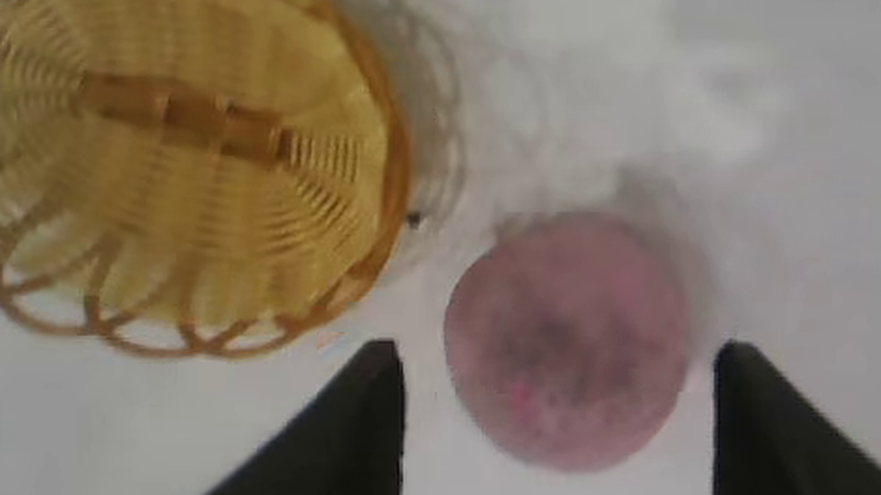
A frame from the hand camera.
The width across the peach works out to 64 millimeters.
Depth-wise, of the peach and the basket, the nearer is the peach.
